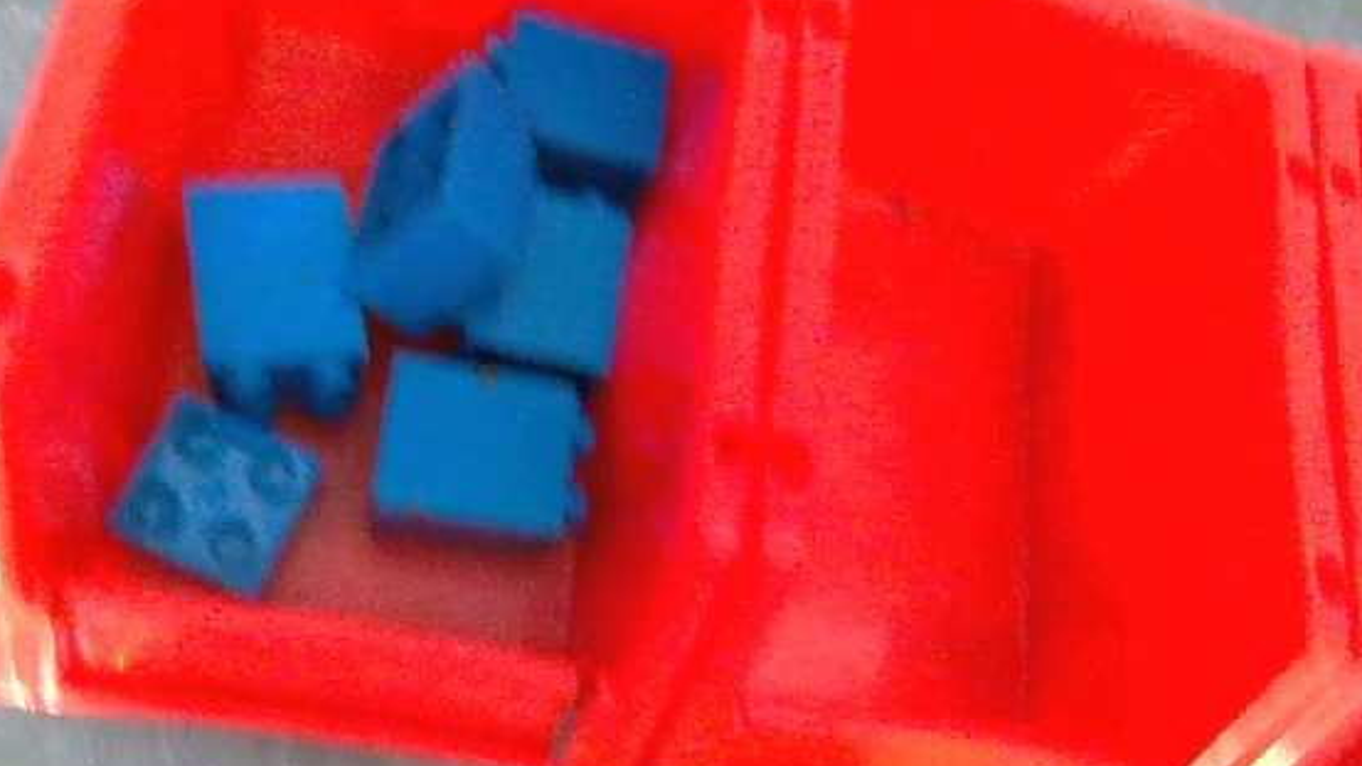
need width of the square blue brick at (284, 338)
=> 1.1 in.
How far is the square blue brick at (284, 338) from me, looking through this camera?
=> 7.5 in.
